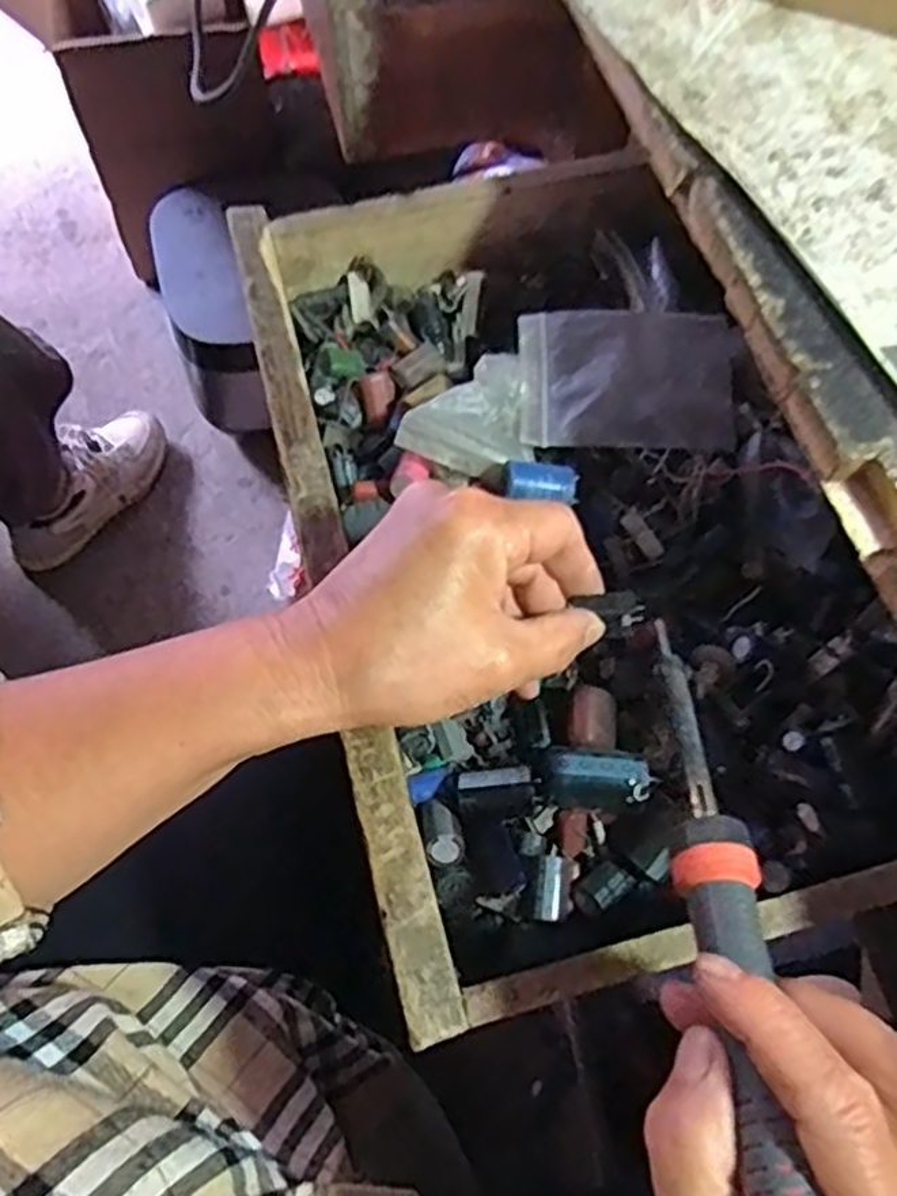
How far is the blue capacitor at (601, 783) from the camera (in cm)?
36.8
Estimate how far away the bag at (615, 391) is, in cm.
41.5
